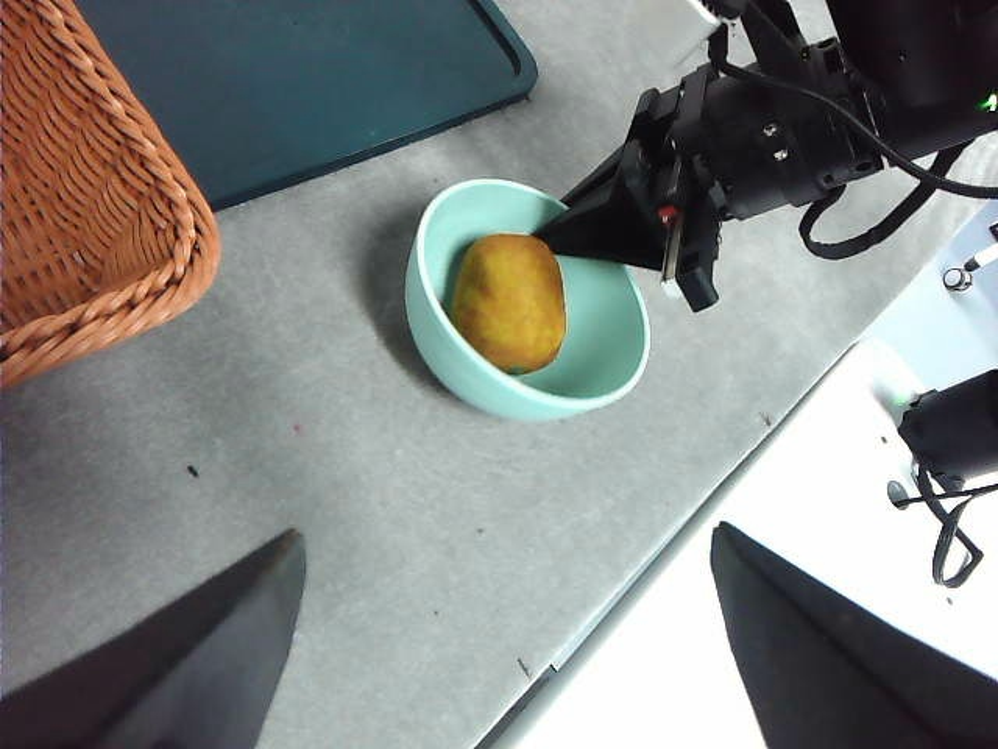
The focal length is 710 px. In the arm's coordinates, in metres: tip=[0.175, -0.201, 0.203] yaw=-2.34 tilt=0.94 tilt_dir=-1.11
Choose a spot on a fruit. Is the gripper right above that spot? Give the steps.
Fruit: pixel (510, 301)
Spot straight below the gripper: (317, 669)
Offset right in the image: about 0.058 m
Offset up in the image: about 0.149 m
Image right, in the arm's axes = (cos(yaw), sin(yaw)) = (cos(-2.34), sin(-2.34)) = (-0.696, -0.718)
Image up, in the arm's axes = (-sin(yaw), cos(yaw)) = (0.718, -0.696)
Move = offset right * image right + offset up * image up = 0.058 * (-0.696, -0.718) + 0.149 * (0.718, -0.696) = (0.067, -0.145) m
Goal = tip + move = (0.175, -0.201) + (0.067, -0.145) = (0.242, -0.346) m
Length of the move = sqrt(0.067^2 + (-0.145)^2) = 0.160 m
Lined up (within 0.02 m)? 0.160 >= 0.02, so no
